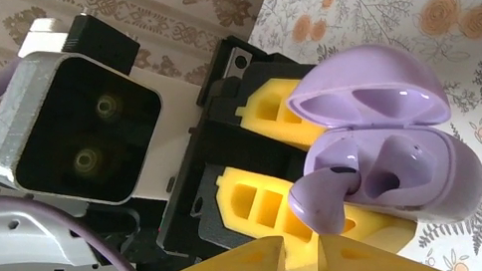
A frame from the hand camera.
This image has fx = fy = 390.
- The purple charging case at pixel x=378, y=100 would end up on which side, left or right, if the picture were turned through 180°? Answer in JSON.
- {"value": "left"}
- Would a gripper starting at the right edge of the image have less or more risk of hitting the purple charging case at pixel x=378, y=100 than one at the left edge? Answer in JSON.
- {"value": "more"}
